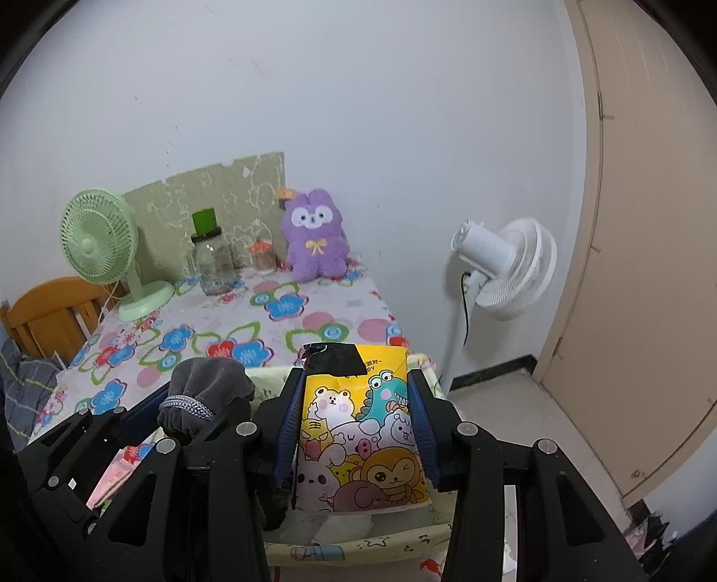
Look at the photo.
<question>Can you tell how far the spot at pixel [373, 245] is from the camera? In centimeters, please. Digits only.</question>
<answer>74.6</answer>
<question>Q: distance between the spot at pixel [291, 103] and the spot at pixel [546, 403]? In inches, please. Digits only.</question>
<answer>60.3</answer>
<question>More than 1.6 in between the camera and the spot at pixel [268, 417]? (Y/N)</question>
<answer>Y.</answer>
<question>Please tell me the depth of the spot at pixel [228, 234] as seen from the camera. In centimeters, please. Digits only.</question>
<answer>64.6</answer>
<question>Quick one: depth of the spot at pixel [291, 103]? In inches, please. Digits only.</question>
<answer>20.1</answer>
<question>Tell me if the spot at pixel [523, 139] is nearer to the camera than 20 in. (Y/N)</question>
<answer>N.</answer>
